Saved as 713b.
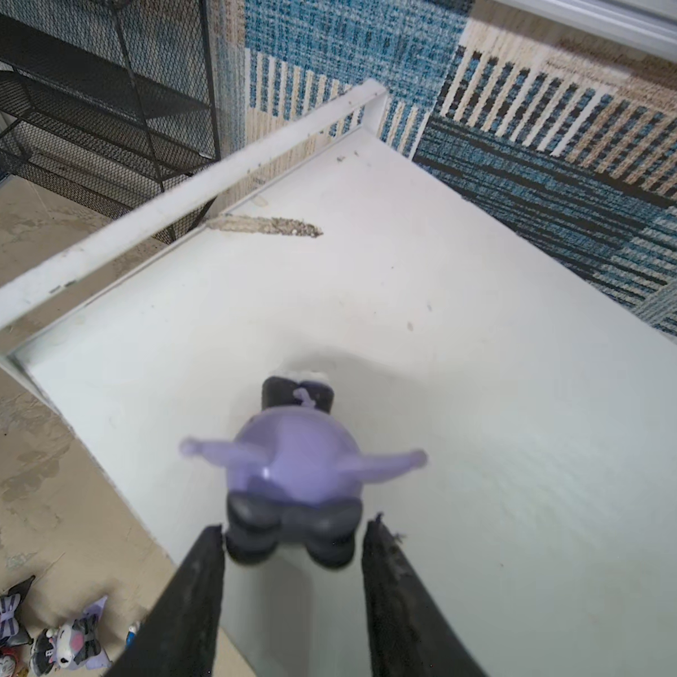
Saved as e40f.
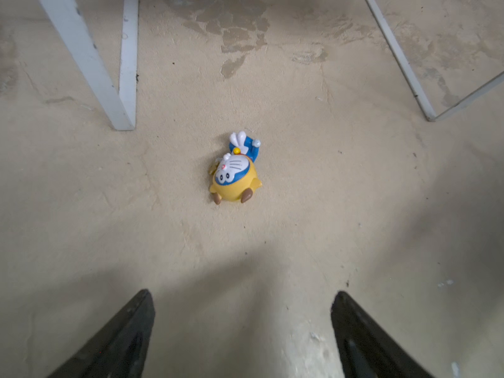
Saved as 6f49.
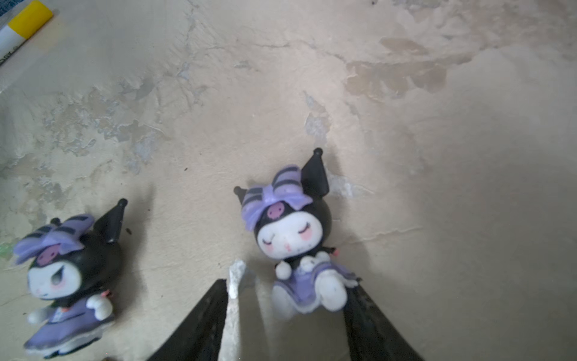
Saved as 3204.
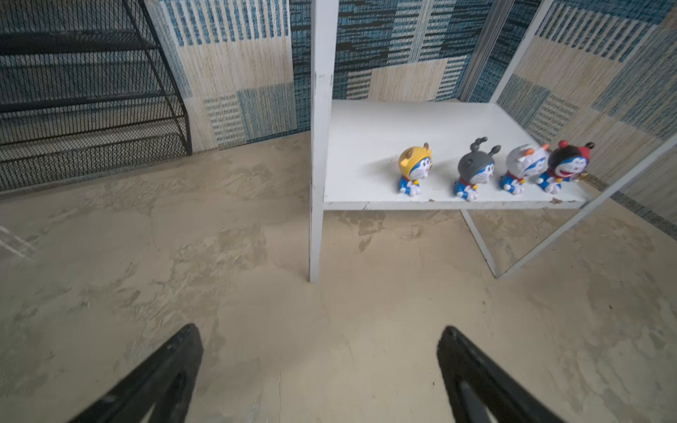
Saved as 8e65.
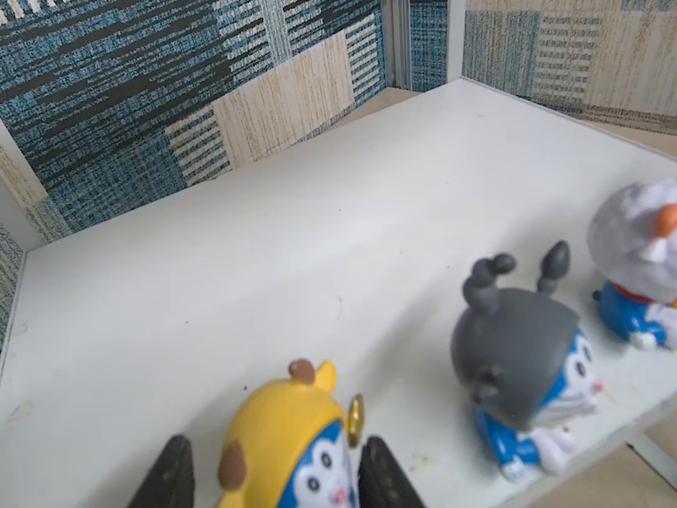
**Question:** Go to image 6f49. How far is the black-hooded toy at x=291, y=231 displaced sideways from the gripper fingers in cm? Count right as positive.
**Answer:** 0.3

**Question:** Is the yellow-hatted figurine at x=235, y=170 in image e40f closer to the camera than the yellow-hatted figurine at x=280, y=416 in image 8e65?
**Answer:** No

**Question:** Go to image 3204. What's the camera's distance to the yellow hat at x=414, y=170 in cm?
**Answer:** 21.4

